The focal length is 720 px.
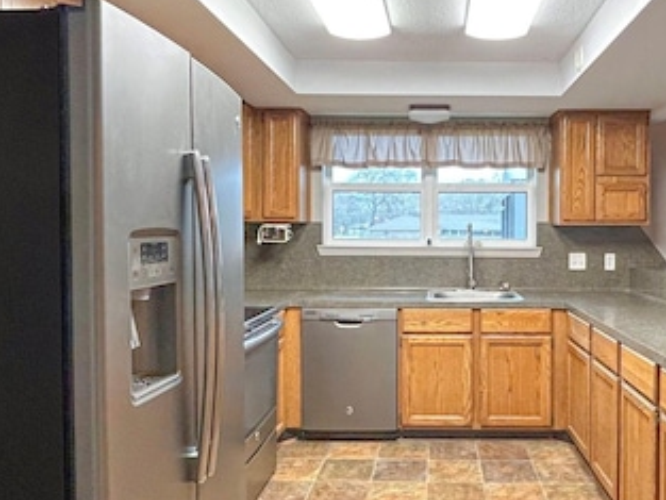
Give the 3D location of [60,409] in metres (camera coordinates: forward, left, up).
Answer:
(1.30, 0.48, -0.28)

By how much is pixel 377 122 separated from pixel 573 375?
7.27 feet

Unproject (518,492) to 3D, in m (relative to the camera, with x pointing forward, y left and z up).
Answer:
(3.40, -0.91, -1.20)

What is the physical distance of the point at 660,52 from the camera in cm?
322

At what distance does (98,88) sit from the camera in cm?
134

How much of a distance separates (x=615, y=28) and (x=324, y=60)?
1.85 metres

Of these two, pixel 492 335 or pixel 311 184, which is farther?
pixel 311 184

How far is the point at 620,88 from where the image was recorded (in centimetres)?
398

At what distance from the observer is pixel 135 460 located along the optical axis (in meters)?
1.40

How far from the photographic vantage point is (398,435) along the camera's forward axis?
4.47 metres

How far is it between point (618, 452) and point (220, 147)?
2.09 metres

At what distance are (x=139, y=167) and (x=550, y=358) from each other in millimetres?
3374

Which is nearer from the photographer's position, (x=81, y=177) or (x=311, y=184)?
(x=81, y=177)

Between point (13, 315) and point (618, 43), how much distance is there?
8.95 feet

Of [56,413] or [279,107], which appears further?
[279,107]

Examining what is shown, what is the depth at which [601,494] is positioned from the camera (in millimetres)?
3296

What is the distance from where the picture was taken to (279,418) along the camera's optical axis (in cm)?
436

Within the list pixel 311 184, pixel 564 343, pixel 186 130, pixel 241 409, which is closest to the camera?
pixel 186 130

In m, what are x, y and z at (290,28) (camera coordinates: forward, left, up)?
(3.82, 0.20, 1.09)

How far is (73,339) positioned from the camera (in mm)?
1303

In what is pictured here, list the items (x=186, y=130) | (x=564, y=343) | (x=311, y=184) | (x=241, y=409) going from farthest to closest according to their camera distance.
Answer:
(x=311, y=184)
(x=564, y=343)
(x=241, y=409)
(x=186, y=130)

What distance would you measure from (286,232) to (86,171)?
12.2 ft

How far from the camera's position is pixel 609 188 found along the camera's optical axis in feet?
15.0
